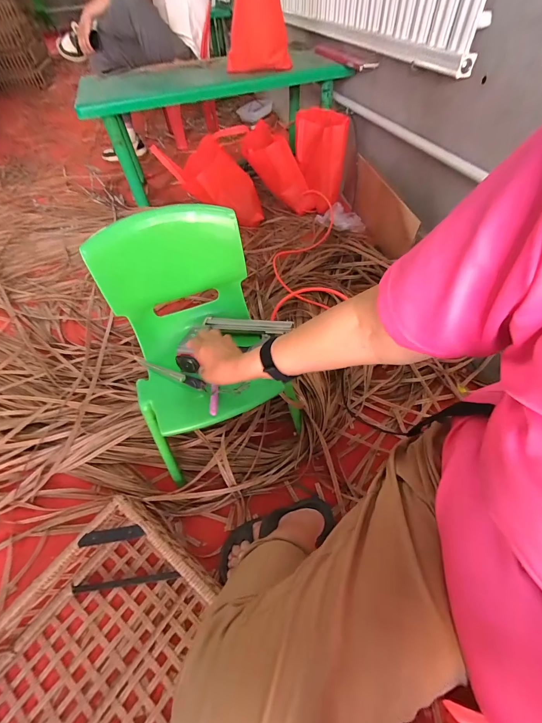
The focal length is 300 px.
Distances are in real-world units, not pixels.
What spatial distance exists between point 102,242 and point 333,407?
65.4 cm

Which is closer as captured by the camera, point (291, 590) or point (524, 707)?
point (524, 707)

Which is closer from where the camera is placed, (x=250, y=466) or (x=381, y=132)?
(x=250, y=466)

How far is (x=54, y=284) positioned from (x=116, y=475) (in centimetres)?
96.6

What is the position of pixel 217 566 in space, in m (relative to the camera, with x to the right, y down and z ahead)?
(-0.118, 0.456, 0.664)

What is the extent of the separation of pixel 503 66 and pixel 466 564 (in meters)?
1.314

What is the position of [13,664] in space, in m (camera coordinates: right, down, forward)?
(-0.500, 0.591, 0.581)

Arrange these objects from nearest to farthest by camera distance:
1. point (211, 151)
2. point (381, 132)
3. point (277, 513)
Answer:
point (277, 513), point (211, 151), point (381, 132)

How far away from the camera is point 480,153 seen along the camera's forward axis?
3.315ft

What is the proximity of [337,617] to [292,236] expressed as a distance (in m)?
1.442

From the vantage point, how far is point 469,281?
0.196 meters

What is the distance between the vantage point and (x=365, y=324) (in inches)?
13.62

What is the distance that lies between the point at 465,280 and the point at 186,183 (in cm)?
144.2

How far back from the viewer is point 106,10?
176.5 centimetres

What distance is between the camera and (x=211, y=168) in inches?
53.72

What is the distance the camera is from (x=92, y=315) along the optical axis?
45.27 inches

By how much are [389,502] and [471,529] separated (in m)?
0.095

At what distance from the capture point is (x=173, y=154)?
220.3 centimetres

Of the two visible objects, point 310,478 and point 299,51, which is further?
point 299,51

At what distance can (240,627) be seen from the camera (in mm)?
278

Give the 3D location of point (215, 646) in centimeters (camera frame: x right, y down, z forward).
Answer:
(-5.0, 26.2, 27.3)

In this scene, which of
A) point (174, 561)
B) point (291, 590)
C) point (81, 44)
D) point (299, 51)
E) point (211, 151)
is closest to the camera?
point (291, 590)

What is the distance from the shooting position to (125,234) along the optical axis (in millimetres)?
548
